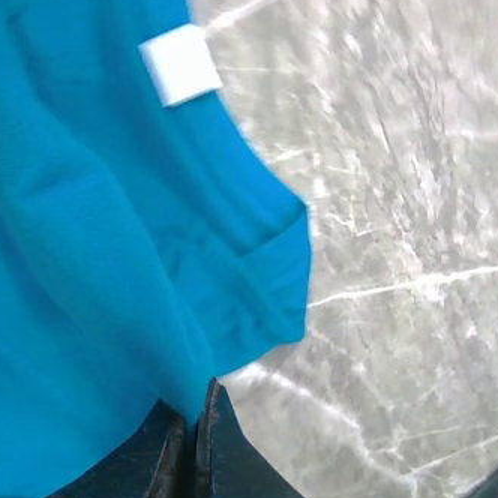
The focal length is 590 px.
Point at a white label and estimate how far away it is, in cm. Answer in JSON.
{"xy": [180, 65], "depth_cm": 24.2}
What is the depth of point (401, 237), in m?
0.31
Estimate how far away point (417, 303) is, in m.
0.33
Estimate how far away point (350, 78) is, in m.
0.28
